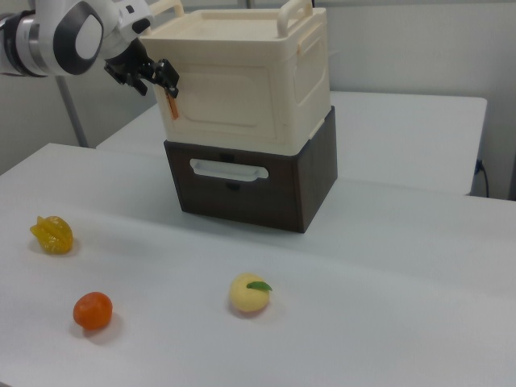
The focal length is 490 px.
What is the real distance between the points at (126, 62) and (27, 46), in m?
0.192
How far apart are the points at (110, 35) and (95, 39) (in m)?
0.066
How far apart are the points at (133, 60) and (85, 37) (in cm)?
15.6
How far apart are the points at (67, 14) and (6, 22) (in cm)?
11.2
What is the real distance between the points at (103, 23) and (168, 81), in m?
0.179
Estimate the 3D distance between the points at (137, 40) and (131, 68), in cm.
5.3
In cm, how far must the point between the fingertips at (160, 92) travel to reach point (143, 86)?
4.0
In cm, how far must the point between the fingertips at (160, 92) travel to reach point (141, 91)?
4.0
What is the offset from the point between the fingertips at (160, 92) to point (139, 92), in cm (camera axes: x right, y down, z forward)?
-4.3, 0.0, -0.1
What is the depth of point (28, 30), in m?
0.747
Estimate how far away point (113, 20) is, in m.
0.832
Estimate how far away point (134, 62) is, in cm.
91.3
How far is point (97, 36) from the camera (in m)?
0.780
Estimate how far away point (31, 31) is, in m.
0.744
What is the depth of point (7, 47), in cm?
76.4
